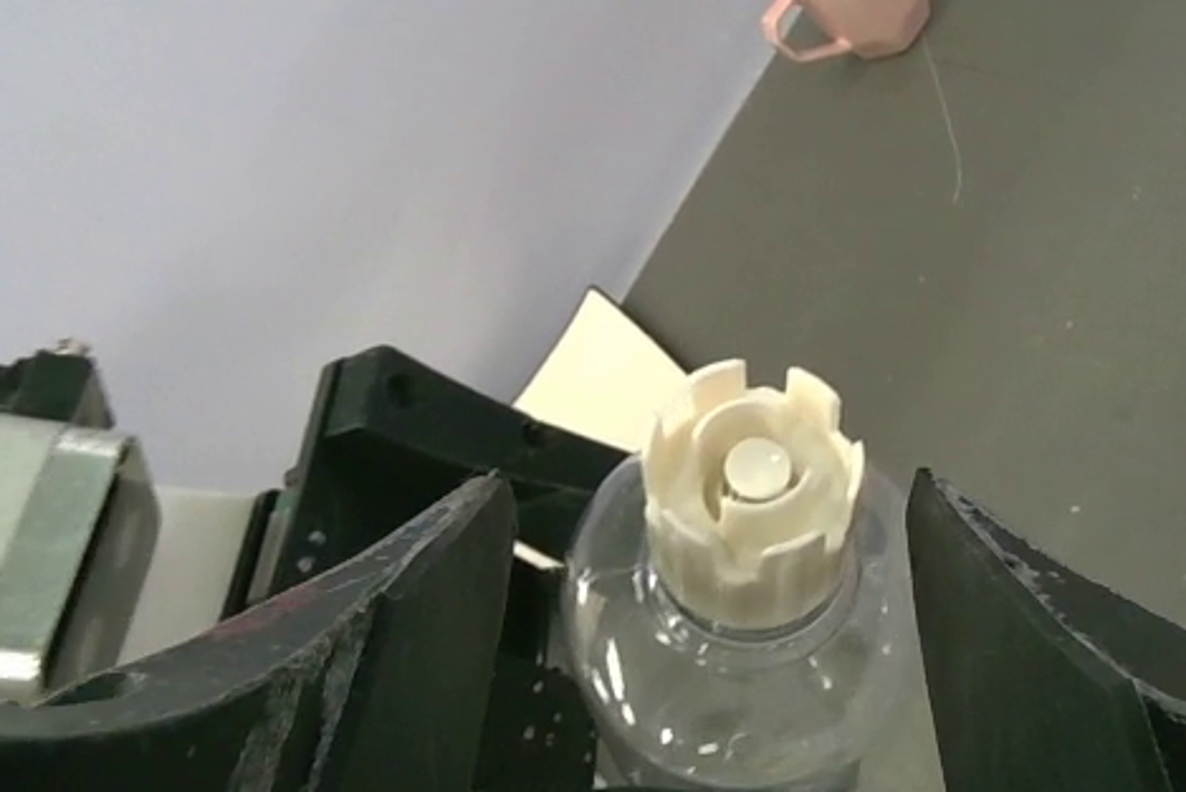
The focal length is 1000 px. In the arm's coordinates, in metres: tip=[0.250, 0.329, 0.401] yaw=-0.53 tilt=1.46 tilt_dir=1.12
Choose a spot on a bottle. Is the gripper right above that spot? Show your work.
Bottle: pixel (739, 613)
Where the gripper would land: (710, 497)
Gap right in the image ≈ -0.004 m
Gap up in the image ≈ -0.013 m
Image right, in the arm's axes = (cos(yaw), sin(yaw)) = (cos(-0.53), sin(-0.53)) = (0.863, -0.506)
Image up, in the arm's axes = (-sin(yaw), cos(yaw)) = (0.506, 0.863)
Move = gap right × image right + gap up × image up = -0.004 × (0.863, -0.506) + (-0.013) × (0.506, 0.863) = (-0.010, -0.009) m
Goal = tip + move = (0.250, 0.329) + (-0.010, -0.009) = (0.240, 0.320) m
Distance to move = √((-0.010)² + (-0.009)²) = 0.013 m
Lined up (within 0.02 m)? 0.013 < 0.02, so yes
